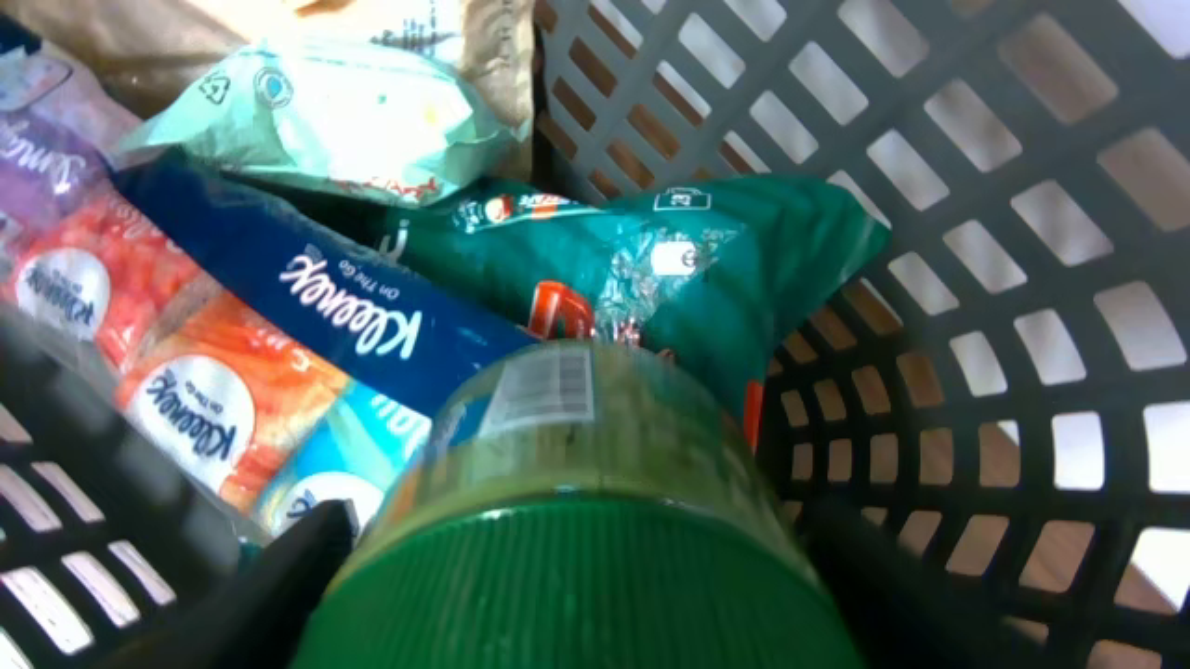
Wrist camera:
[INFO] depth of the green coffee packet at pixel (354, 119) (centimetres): 19.5
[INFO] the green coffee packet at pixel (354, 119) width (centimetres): 5.1
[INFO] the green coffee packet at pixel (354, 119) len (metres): 0.105
